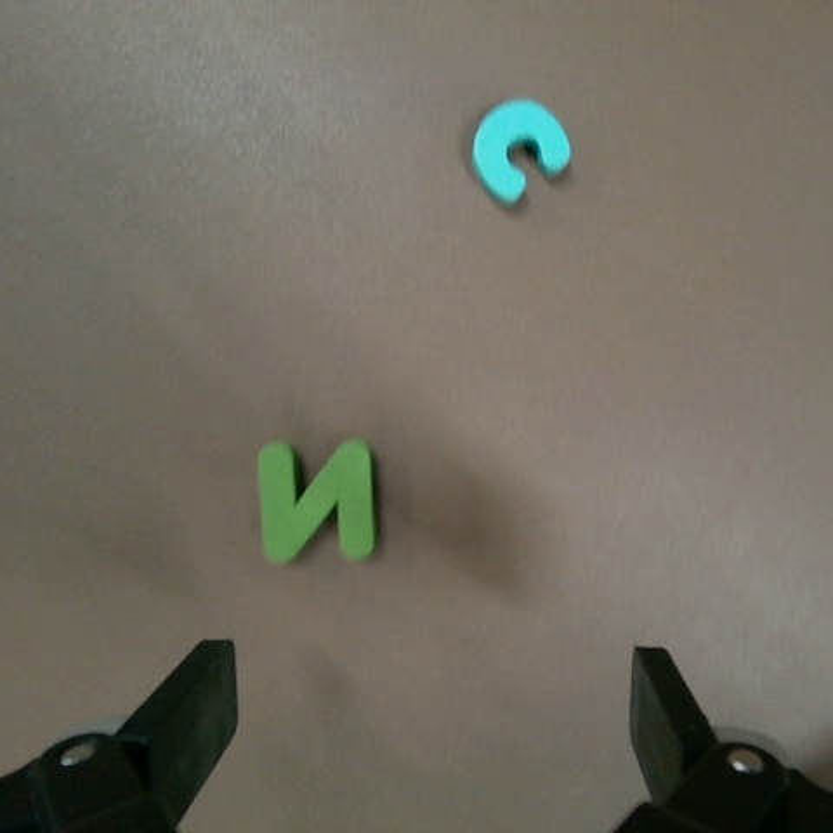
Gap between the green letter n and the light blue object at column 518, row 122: 0.075 m
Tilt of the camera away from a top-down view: 5°
